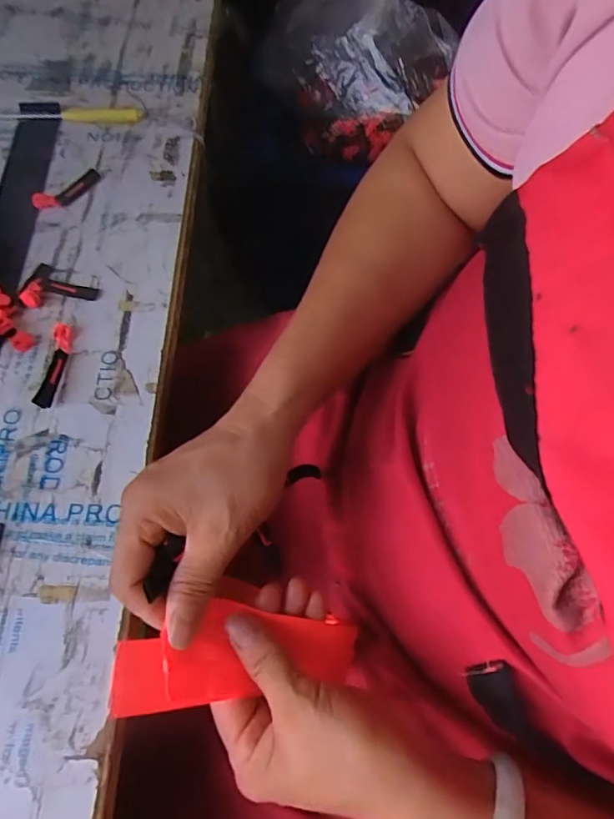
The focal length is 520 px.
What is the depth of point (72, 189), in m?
0.459
